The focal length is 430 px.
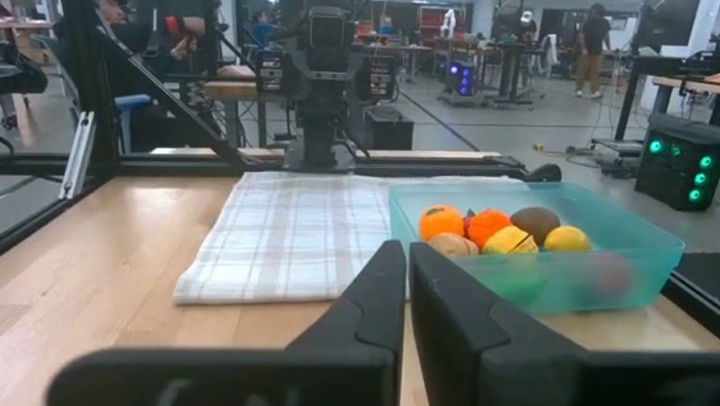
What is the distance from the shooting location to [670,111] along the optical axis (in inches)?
145.41

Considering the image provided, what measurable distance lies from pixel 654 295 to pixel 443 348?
1.409 feet

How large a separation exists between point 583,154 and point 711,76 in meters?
1.11

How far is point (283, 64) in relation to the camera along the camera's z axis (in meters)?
0.56

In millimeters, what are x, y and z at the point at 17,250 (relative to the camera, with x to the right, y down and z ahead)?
(-392, 55, 492)

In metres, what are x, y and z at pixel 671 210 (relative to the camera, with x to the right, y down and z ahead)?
(2.224, 0.057, 2.986)

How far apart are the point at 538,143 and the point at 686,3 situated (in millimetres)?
1638

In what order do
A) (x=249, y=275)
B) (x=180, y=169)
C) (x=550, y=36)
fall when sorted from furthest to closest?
(x=550, y=36) > (x=180, y=169) > (x=249, y=275)

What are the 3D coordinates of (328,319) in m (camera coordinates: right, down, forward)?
(-0.005, 0.018, 0.067)

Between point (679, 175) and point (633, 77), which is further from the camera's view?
point (633, 77)

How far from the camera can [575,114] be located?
16.173ft

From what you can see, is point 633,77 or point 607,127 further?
point 607,127

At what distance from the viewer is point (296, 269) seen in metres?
0.46

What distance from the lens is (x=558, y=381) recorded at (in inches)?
1.62

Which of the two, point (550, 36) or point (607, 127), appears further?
point (550, 36)

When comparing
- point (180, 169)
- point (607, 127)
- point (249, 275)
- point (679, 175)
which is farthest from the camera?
point (607, 127)

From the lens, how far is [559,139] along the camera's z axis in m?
4.34

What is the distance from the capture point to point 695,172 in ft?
9.64

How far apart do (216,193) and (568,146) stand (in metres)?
4.22

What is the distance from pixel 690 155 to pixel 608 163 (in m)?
0.81

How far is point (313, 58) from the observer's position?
0.59 metres

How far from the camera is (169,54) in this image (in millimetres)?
2045

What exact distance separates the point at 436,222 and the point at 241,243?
0.764 feet
